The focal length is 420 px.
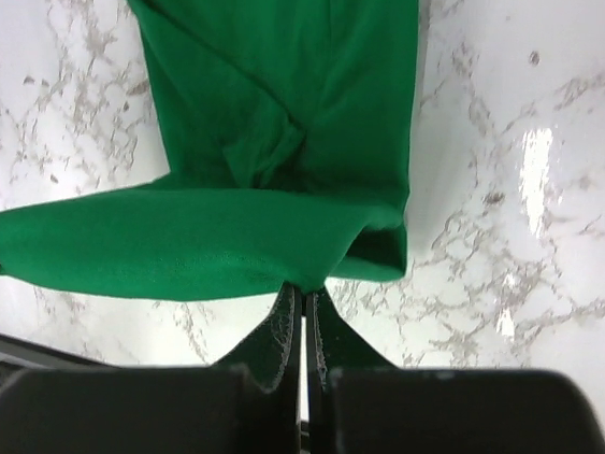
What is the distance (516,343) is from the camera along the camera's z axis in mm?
290

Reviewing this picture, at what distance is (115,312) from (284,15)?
1.125 ft

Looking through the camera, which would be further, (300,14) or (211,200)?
(300,14)

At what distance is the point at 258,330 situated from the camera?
0.325 ft

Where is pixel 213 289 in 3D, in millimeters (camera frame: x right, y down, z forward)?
(-34, 24, 163)

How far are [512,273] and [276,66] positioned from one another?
0.694ft

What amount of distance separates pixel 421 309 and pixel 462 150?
12.0cm

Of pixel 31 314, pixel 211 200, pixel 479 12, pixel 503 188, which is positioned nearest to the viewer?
pixel 211 200

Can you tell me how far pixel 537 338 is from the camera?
28.3 cm

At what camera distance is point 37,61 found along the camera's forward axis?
375mm

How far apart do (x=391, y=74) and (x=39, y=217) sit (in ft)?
0.682

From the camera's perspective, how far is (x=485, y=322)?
11.58 inches

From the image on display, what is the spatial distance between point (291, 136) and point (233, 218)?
15.4cm

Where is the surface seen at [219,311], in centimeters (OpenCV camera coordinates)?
(-7.6, 7.8, 38.9)

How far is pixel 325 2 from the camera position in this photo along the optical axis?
25.9 cm

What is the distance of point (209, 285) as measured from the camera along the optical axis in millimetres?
160

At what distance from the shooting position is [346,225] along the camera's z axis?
0.167m

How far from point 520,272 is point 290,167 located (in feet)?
0.559

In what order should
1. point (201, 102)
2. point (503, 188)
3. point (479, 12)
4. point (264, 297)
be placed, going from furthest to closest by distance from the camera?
point (264, 297) → point (201, 102) → point (503, 188) → point (479, 12)

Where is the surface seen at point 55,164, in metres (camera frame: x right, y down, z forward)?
(-0.239, -0.061, 0.408)

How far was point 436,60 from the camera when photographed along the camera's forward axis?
253 millimetres

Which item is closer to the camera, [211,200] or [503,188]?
[211,200]

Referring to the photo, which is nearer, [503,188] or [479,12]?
[479,12]
